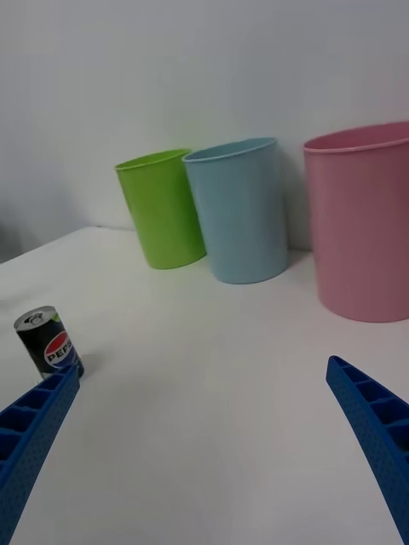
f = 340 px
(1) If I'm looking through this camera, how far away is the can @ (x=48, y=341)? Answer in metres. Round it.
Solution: Roughly 0.41 m.
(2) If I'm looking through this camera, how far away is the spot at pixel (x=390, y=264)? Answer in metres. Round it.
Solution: Roughly 0.39 m.
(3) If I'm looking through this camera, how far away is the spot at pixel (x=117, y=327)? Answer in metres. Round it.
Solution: Roughly 0.56 m.
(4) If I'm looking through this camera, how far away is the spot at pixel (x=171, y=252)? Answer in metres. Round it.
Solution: Roughly 0.70 m.
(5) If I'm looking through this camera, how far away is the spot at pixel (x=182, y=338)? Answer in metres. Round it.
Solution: Roughly 0.49 m.
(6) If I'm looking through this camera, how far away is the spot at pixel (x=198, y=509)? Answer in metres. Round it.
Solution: Roughly 0.27 m.
